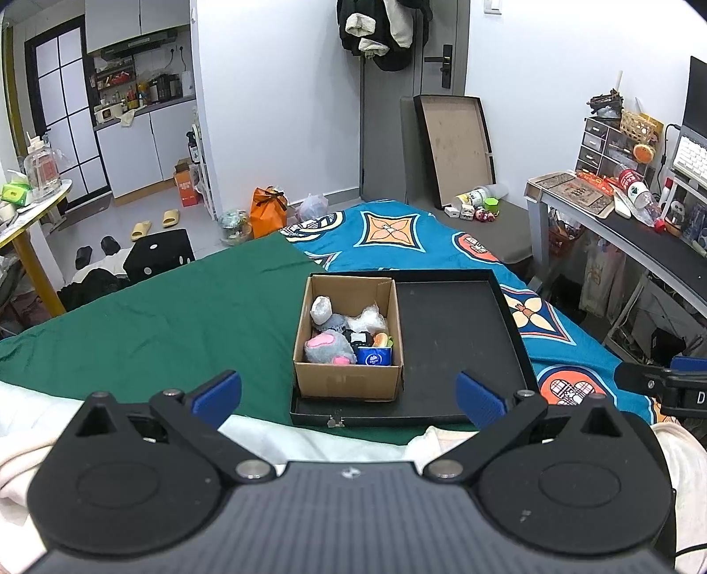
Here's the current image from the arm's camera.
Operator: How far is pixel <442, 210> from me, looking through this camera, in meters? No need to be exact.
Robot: 1.01 meters.
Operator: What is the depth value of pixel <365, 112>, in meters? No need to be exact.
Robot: 1.64 meters.
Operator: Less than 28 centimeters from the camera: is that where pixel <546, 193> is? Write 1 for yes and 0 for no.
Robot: 0
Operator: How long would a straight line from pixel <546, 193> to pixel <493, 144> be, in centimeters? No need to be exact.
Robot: 62 centimeters.
